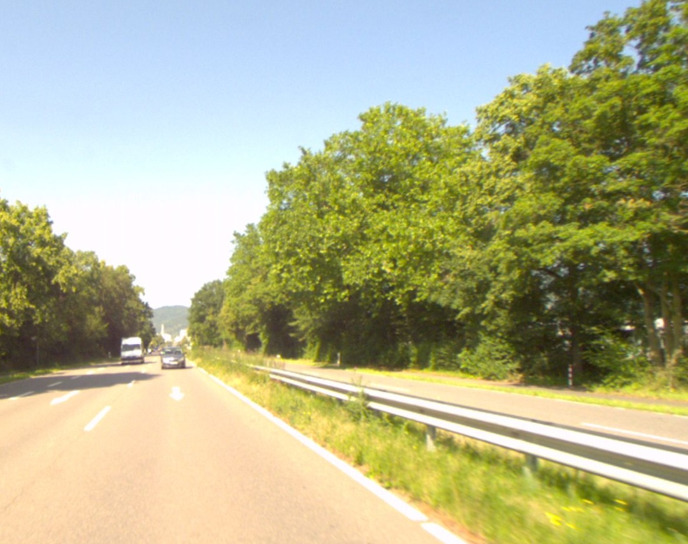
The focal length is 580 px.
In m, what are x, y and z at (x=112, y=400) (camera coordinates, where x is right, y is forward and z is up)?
(-7.05, 16.42, -3.84)

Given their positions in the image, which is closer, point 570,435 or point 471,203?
point 570,435

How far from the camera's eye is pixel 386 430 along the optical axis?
9427 mm

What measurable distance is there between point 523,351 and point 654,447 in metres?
20.2

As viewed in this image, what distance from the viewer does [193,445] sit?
9.29 metres

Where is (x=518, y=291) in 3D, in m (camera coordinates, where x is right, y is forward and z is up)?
(6.94, 28.82, -1.03)

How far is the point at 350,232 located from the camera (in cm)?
3580

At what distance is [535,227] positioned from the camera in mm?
27688

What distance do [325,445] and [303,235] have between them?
27700mm

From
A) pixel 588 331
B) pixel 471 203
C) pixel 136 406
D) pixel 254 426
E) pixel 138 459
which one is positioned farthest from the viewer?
pixel 471 203

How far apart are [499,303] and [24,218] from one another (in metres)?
32.7

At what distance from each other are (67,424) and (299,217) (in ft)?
87.7

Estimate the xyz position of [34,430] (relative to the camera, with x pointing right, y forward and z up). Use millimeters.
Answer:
(-6318, 10524, -3197)

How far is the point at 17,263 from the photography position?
37839mm

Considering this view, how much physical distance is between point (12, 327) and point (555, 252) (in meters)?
36.9

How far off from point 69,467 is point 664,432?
40.3ft

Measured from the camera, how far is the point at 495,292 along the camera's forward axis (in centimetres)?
3153

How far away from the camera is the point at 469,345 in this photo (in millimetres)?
34586

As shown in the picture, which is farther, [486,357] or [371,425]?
[486,357]

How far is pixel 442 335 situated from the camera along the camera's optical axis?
122ft

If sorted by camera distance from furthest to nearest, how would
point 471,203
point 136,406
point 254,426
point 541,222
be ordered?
1. point 471,203
2. point 541,222
3. point 136,406
4. point 254,426

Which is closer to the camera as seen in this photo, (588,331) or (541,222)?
(541,222)

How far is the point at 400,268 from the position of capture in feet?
139
